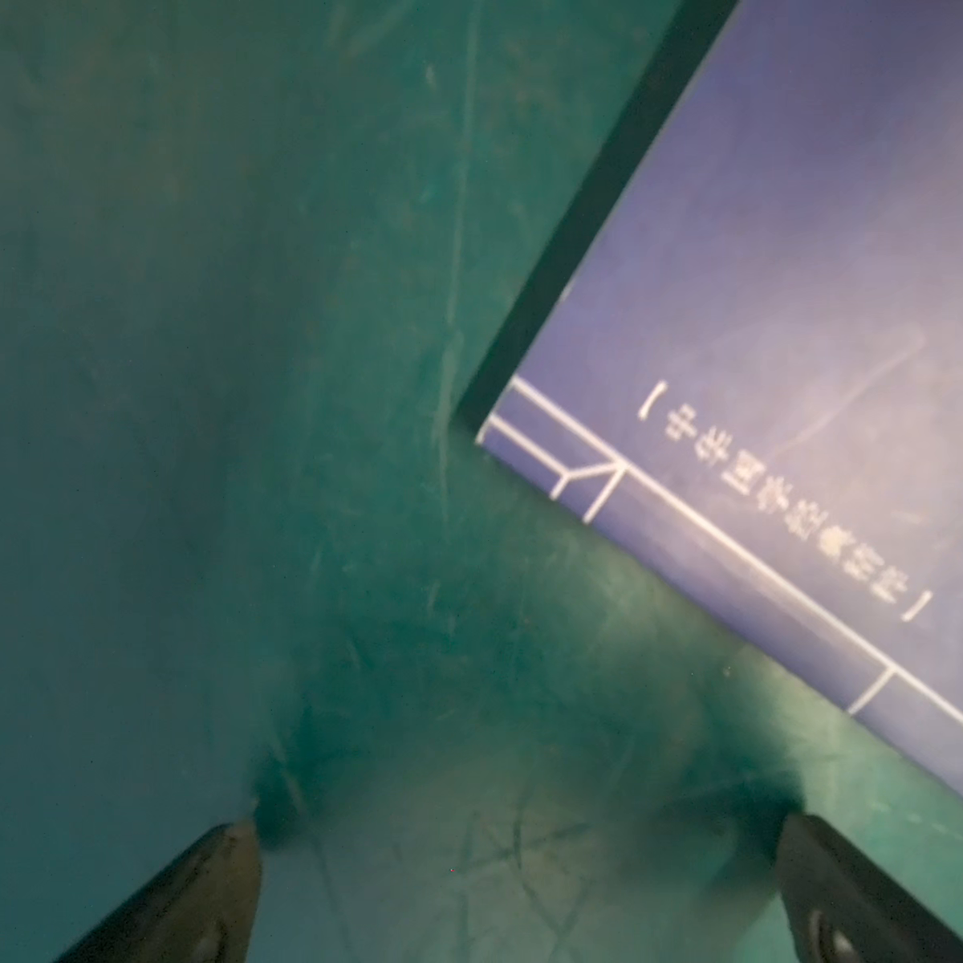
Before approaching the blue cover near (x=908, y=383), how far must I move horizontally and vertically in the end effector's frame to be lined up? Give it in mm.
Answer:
right: 52 millimeters / up: 68 millimeters
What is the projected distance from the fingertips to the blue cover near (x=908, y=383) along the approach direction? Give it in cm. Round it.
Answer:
1 centimeter
